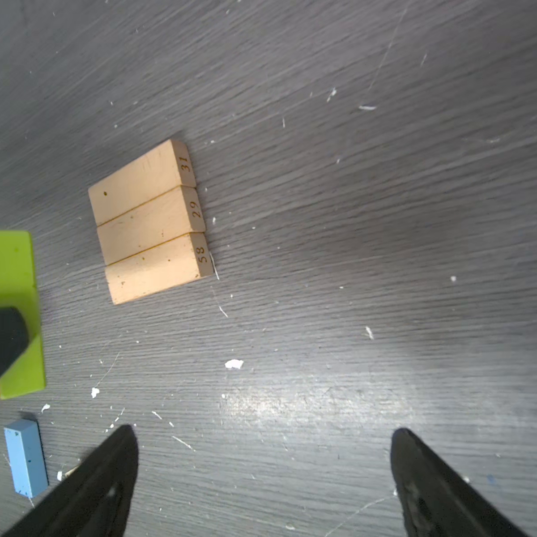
Query: What's the straight distance from the lime green block at (9, 258) over to the blue block at (20, 433) (inches)?
Result: Approx. 9.6in
Query: Of the blue block at (20, 433) and the lime green block at (9, 258), which has the smaller depth?
Result: The lime green block
Query: How wide should I open the fingers to get around the blue block at (20, 433) (inches)?
Result: Approx. 1.2in
